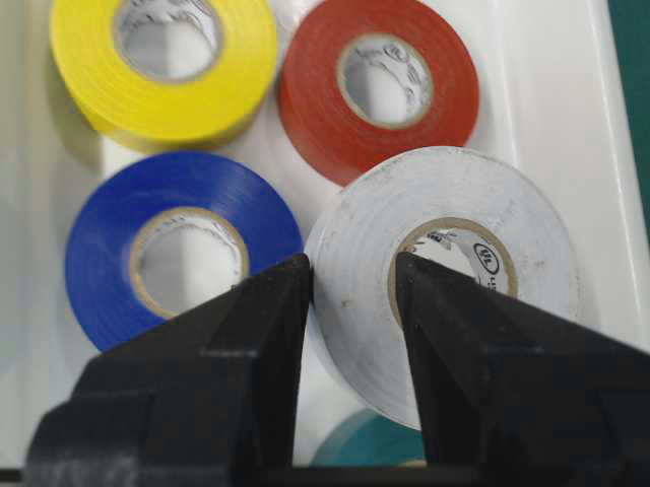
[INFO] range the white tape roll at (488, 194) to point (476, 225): 9 mm
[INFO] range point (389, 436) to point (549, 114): 143 mm
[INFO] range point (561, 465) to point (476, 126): 207 mm
